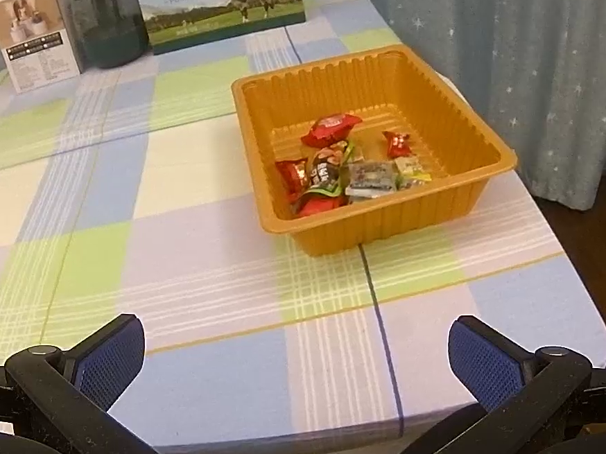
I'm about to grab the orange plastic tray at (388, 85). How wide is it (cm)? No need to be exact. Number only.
21
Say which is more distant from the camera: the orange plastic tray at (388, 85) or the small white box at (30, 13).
small white box
